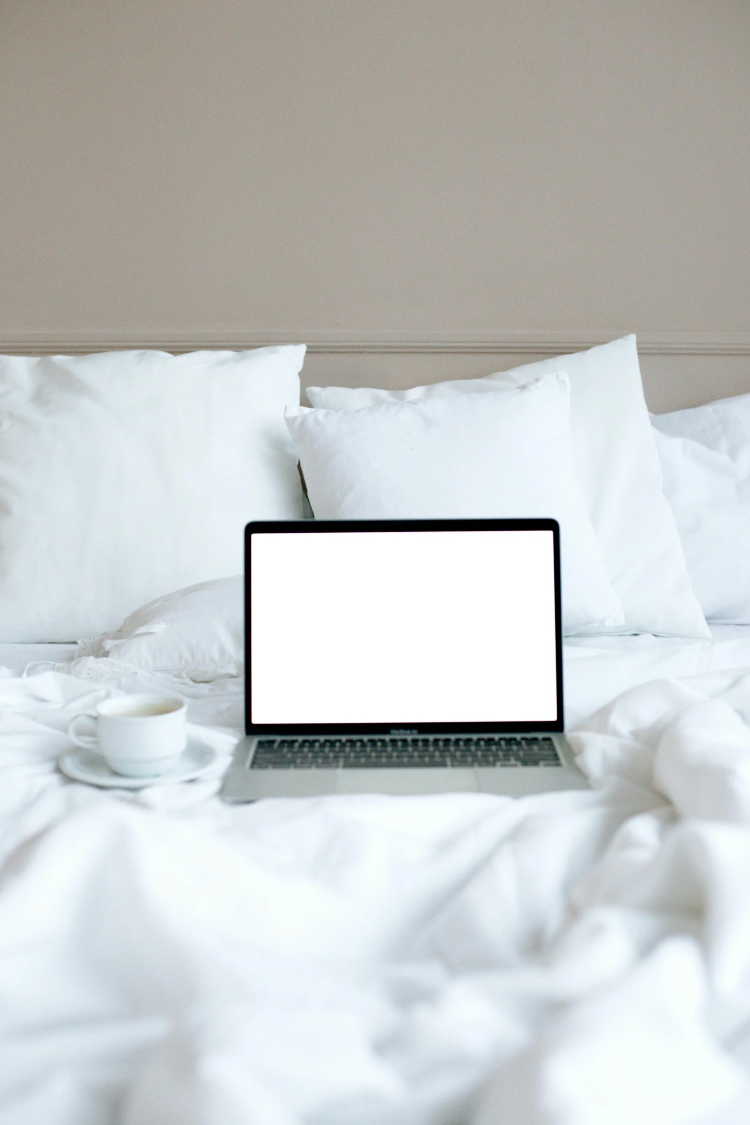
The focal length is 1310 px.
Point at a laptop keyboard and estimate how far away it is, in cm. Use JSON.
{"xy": [404, 753], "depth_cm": 121.3}
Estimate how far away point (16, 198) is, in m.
2.291
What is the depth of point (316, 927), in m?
0.911
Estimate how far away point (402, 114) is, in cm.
227.9
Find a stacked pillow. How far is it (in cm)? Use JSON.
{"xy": [596, 474], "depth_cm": 187.5}
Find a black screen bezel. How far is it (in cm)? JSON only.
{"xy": [400, 526], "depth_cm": 129.8}
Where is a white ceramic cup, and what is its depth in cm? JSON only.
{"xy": [136, 734], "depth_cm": 110.1}
